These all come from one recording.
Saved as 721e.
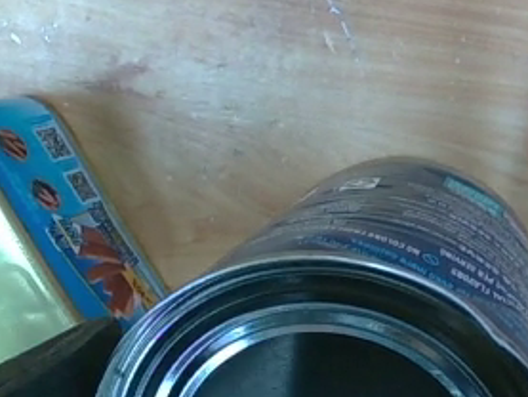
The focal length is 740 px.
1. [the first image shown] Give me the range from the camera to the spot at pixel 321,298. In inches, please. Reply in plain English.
Around 4.6 inches.
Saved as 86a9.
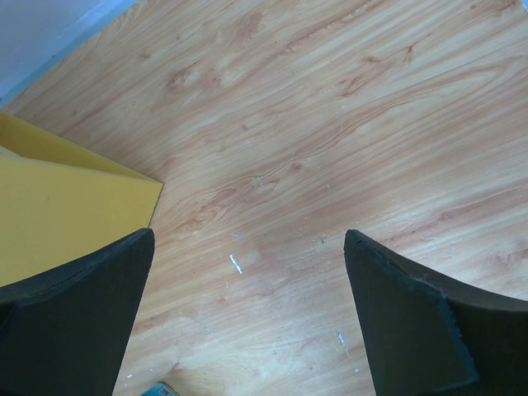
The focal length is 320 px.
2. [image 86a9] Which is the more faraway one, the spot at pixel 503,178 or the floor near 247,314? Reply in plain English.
The farther one is the floor near 247,314.
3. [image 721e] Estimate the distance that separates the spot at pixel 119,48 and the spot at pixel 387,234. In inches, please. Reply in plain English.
About 5.3 inches, straight-line.
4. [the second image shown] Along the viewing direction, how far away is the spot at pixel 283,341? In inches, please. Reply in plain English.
Its depth is about 14.1 inches.
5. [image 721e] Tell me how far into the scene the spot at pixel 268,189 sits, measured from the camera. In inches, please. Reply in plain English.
Close to 9.1 inches.
